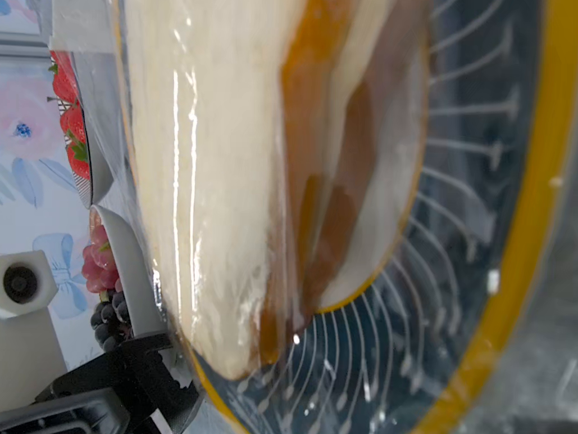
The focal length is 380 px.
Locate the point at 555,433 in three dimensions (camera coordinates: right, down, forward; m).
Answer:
(0.057, 0.043, 0.077)

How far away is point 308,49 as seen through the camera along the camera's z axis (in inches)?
2.76

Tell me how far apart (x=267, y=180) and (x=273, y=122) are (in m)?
0.013

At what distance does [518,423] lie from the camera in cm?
8.4

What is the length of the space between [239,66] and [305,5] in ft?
0.083

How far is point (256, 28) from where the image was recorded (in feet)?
0.260

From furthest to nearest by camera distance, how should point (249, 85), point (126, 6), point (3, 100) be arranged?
1. point (3, 100)
2. point (126, 6)
3. point (249, 85)

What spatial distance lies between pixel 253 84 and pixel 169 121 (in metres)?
0.053

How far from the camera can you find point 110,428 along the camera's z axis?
14.7 centimetres

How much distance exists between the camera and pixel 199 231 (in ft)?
0.404

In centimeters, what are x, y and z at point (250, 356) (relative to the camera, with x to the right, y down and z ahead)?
(-1.2, 4.1, 11.8)

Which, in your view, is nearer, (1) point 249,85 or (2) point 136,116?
(1) point 249,85

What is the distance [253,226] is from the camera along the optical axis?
0.097 m

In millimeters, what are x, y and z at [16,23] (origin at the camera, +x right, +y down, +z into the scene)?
(-463, -305, 673)

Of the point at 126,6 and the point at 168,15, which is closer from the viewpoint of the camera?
the point at 168,15

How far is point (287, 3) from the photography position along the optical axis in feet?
0.228

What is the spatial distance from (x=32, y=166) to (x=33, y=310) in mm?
582

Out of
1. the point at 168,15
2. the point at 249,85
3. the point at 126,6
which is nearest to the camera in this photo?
the point at 249,85

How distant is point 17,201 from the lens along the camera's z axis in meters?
0.667

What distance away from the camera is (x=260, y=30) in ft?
0.255

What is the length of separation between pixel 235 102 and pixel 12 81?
799 millimetres
